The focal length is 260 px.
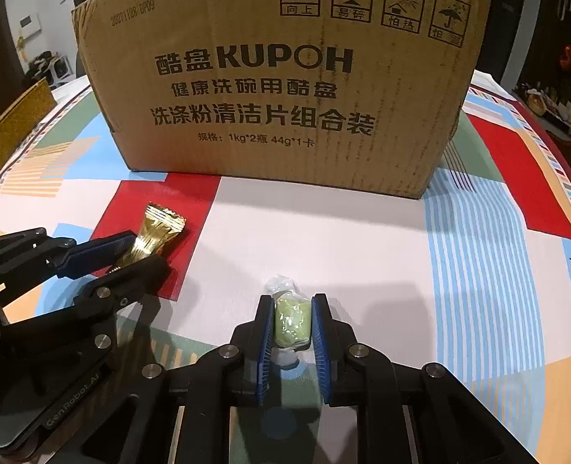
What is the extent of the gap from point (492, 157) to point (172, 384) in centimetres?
31.1

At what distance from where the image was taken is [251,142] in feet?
0.481

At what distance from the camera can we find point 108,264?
5.01 inches

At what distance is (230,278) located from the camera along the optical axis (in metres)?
0.139

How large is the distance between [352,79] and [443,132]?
0.186 feet

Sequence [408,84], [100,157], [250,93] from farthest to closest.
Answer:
1. [100,157]
2. [250,93]
3. [408,84]

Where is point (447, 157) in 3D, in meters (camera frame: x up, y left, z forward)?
(0.068, -0.146, 0.193)

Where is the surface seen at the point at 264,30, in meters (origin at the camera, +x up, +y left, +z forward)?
(0.089, 0.010, 0.088)

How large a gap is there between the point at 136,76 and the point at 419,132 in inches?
6.44

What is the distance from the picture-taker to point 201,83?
116 millimetres

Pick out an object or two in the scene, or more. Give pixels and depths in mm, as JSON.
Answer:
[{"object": "round table", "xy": [497, 238], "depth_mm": 144}]

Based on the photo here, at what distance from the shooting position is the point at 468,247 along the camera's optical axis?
0.142 metres

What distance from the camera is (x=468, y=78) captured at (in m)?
0.082

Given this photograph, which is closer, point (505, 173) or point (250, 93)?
point (250, 93)

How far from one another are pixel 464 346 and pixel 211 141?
0.636ft

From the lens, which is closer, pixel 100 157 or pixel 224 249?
pixel 224 249

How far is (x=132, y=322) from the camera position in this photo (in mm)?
124

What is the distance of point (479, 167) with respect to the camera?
0.614 ft
